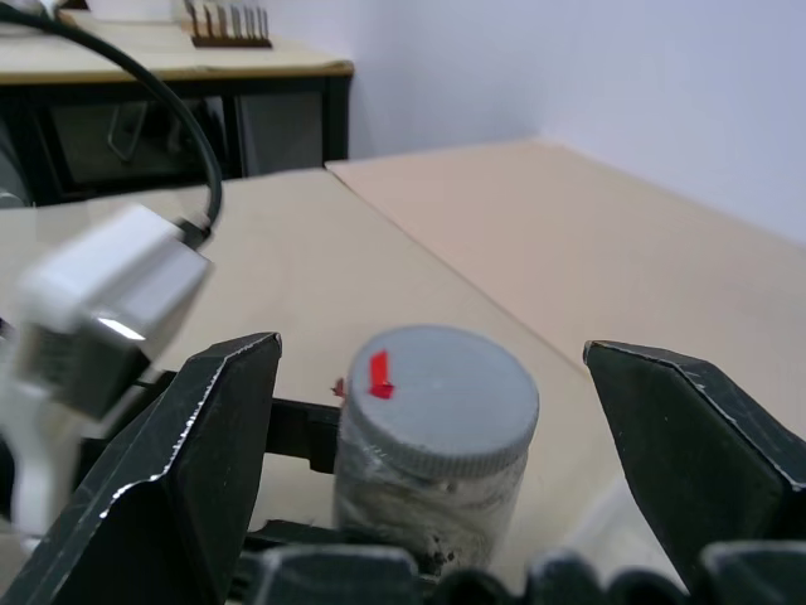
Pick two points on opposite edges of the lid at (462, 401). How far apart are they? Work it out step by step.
True size ≈ 5.2 cm
Edges: (348, 401), (537, 401)
Size in pixels = 537 - 348 = 189 px
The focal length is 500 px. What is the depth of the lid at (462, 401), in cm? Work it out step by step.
Distance = focal length * true size / size in pixels = 500 * 5.2 / 189 = 13.8 cm
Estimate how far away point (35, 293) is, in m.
0.104
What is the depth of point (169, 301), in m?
0.118
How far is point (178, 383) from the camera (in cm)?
7.0
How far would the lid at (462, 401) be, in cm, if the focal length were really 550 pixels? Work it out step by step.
Distance = focal length * true size / size in pixels = 550 * 5.2 / 189 = 15.1 cm
